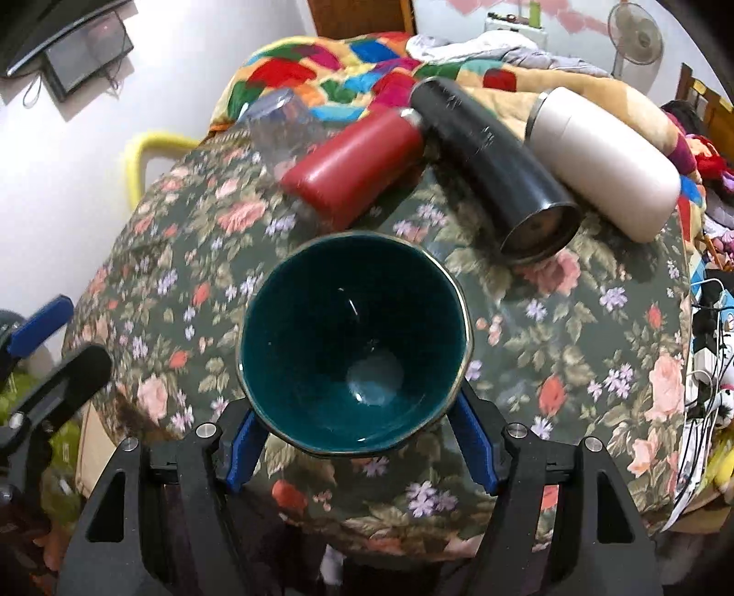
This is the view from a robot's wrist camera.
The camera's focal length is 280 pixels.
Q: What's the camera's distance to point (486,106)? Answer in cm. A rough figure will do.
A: 42
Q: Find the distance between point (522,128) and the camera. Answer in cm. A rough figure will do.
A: 37
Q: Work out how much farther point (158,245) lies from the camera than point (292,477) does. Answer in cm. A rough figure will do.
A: 17
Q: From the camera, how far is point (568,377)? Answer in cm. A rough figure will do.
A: 13
